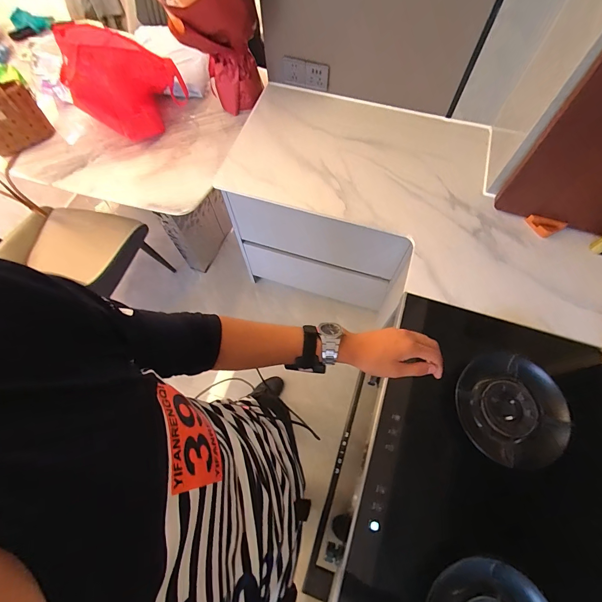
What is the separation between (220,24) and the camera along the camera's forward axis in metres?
0.969

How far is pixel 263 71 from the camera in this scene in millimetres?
1408

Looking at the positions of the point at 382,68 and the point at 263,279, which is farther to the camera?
the point at 263,279

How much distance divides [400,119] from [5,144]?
1.376 m

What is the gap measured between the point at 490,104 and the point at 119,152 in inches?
52.36

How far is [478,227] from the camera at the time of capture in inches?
40.39

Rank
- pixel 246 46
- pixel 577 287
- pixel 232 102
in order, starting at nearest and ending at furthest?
pixel 577 287, pixel 246 46, pixel 232 102

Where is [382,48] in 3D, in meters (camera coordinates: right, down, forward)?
(0.272, -0.837, 1.063)

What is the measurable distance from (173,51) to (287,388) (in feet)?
5.149

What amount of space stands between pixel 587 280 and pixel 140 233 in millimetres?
1649

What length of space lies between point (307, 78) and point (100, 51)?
68.0cm

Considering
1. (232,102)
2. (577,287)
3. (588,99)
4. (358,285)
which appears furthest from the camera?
(358,285)

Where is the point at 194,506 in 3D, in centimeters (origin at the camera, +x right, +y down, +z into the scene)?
(-8.0, 15.3, 23.9)

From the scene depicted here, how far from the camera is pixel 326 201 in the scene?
1089 mm

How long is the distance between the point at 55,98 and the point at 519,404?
1819 millimetres

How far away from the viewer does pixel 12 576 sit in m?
0.141

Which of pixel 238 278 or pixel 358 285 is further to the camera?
pixel 238 278

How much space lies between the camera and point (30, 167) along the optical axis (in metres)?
1.077

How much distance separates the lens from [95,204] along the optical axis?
2029mm

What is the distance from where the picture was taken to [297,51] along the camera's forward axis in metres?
1.133

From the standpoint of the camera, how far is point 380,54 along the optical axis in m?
1.080

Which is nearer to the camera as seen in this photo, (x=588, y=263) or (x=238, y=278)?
(x=588, y=263)

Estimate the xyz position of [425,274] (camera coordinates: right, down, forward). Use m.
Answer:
(0.371, -0.078, 0.959)
